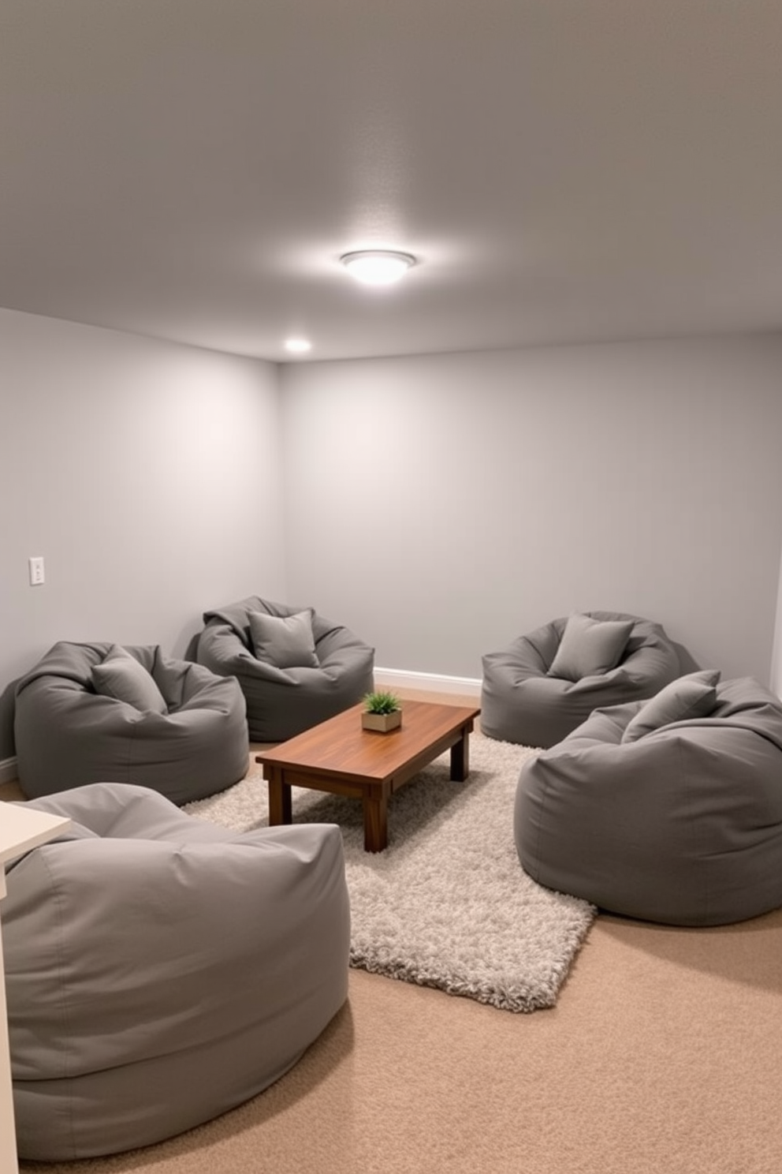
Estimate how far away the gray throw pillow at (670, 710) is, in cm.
345.9
